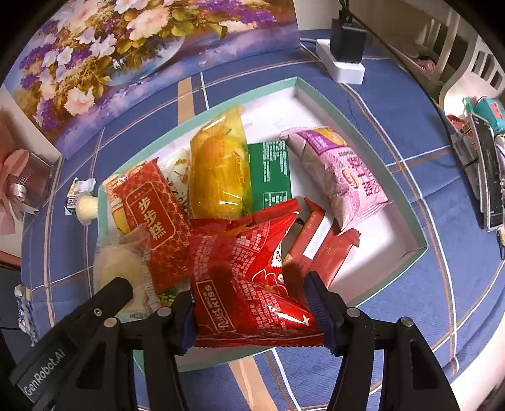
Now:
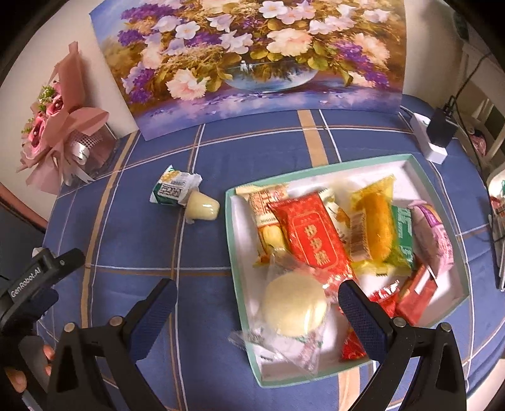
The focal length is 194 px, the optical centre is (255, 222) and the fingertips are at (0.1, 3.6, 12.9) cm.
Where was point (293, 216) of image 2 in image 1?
[126, 194]
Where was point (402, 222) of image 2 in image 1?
[271, 159]
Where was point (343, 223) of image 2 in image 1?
[186, 184]
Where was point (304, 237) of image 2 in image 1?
[138, 213]
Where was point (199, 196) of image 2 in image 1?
[85, 199]
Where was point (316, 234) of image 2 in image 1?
[149, 206]
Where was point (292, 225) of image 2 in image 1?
[126, 204]
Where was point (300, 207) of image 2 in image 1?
[133, 183]
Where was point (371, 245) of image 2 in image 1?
[197, 203]
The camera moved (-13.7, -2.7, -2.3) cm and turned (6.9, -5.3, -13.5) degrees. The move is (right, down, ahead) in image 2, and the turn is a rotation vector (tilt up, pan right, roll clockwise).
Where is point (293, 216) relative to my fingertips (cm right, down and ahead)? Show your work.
In image 1: (126, 194)
Lens distortion: too large to triangulate
Estimated depth ~ 19.2 cm
Right of the camera = (x - centre x) * depth / focal length = (293 - 255) * 19.2 / 194 = 3.8 cm
Down from the camera = (y - centre y) * depth / focal length = (216 - 222) * 19.2 / 194 = -0.6 cm
From the fingertips = (right, down, depth) - fingertips = (3.8, -0.6, 19.2) - (0.1, 3.6, 12.9) = (3.7, -4.2, 6.3) cm
If I closed now, would that point be between the fingertips? no
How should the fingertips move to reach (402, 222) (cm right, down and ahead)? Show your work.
In image 1: (271, 159)
Lens distortion: too large to triangulate
Estimated depth ~ 18.2 cm
Right of the camera ~ 17.5 cm
Down from the camera ~ -0.1 cm
From the fingertips = (right, down, depth) - fingertips = (17.5, -0.1, 18.2) - (0.1, 3.6, 12.9) = (17.4, -3.7, 5.3) cm
If I closed now, would that point be between the fingertips? no
